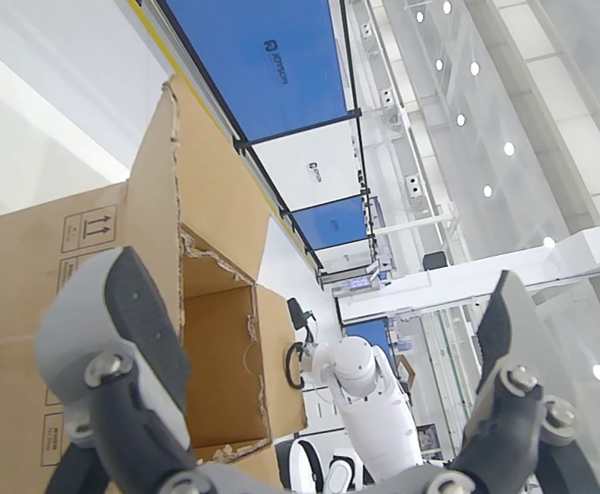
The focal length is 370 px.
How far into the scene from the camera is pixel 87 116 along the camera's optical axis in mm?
1499

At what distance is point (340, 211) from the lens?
468.1 cm

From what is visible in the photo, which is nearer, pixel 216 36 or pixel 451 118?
pixel 216 36

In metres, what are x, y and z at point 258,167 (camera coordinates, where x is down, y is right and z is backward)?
(-0.796, -0.409, -3.666)

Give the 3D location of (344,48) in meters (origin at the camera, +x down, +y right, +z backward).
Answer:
(-1.393, 0.307, -2.546)

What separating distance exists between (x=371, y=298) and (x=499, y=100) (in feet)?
14.585

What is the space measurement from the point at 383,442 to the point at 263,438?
25.4 centimetres

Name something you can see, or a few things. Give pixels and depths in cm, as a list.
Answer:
- box [24,283]: 29.3 cm

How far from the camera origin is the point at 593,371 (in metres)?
5.717

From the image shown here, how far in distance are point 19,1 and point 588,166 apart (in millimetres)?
6864

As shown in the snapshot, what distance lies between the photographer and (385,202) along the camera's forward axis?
6972 mm

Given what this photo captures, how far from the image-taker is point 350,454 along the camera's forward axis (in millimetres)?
2208

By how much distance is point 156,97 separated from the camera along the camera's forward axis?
208.6 cm

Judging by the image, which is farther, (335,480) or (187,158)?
(335,480)

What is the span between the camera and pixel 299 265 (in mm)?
5219

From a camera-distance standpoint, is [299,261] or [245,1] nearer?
[245,1]

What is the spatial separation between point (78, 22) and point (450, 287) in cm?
642.2

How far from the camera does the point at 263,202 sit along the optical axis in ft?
1.891
